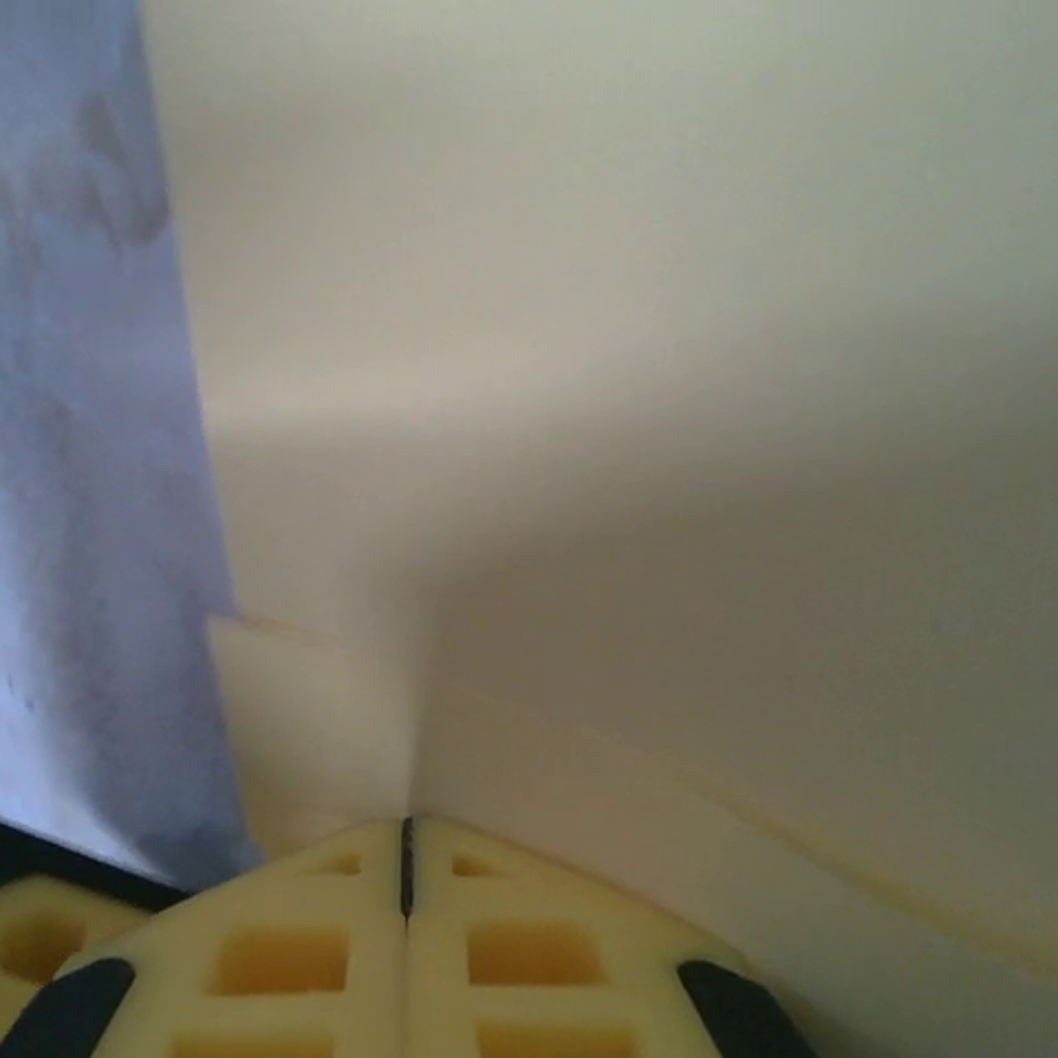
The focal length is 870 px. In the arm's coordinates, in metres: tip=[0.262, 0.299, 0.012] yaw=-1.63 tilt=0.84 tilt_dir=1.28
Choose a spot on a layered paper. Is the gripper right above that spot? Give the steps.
Layered paper: pixel (627, 400)
Going straight down, the gripper lands at: (431, 854)
Offset right in the picture ≈ 0.020 m
Offset up in the picture ≈ 0.051 m
Picture right, in the arm's axes = (cos(yaw), sin(yaw)) = (cos(-1.63), sin(-1.63)) = (-0.059, -0.998)
Picture up, in the arm's axes = (-sin(yaw), cos(yaw)) = (0.998, -0.059)
Move = offset right * picture right + offset up * picture up = 0.020 * (-0.059, -0.998) + 0.051 * (0.998, -0.059) = (0.050, -0.023) m
Target = tip + move = (0.262, 0.299) + (0.050, -0.023) = (0.312, 0.276) m
Length of the move = sqrt(0.050^2 + (-0.023)^2) = 0.055 m
Lined up (within 0.02 m)? 0.055 >= 0.02, so no
